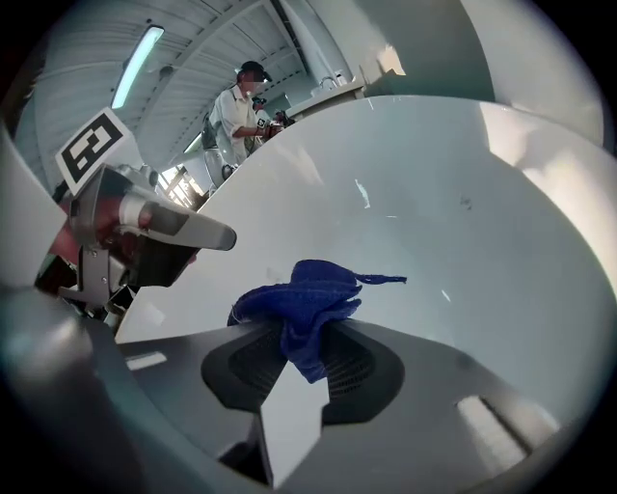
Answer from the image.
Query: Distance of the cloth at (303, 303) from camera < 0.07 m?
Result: No
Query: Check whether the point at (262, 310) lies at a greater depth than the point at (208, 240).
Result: No
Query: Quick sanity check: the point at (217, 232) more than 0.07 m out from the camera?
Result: Yes
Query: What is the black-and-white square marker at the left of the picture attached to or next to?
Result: The marker is on top of the dark gripper device at the left.
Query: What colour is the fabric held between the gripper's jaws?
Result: Dark blue
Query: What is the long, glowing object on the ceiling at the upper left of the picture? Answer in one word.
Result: Light
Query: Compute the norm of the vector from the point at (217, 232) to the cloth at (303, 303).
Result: 0.105 m
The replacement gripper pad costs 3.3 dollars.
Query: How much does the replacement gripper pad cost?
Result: The replacement gripper pad costs 3.3 dollars.
